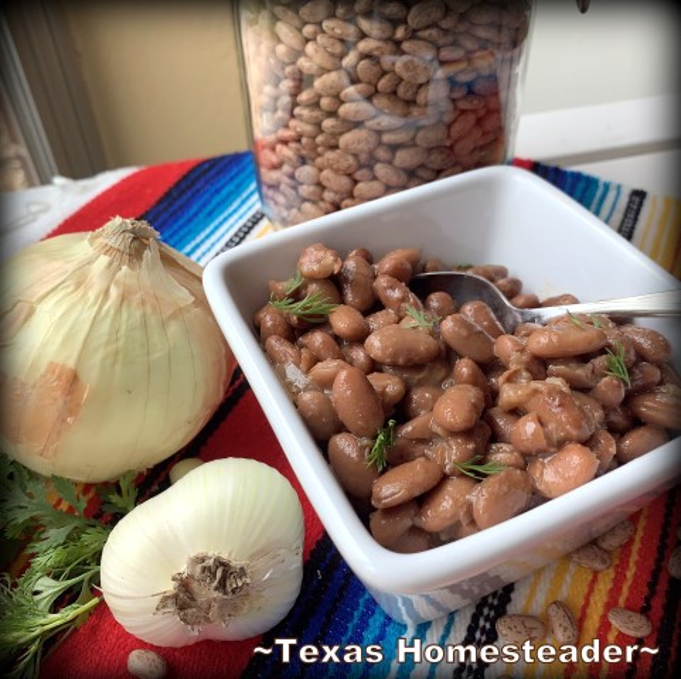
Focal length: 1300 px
Q: Give me a length estimate for the green herb sprig at (306, 307). Give it in inches. Return JSON.
A: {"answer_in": 0.8}
Q: what is distance of the green herb sprig at (306, 307) to the camera
Give it in inches. Return JSON.
A: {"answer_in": 15.6}
